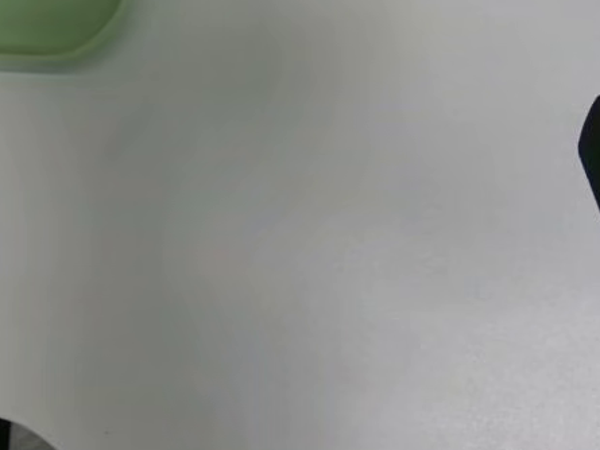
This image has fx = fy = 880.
The surface at <205, 310> sits 0.338 metres from the camera.
The distance between the lens and the surface at <494, 144> is 0.329 metres.
As far as I can tell, the surface at <247, 355> is 0.338 metres from the camera.
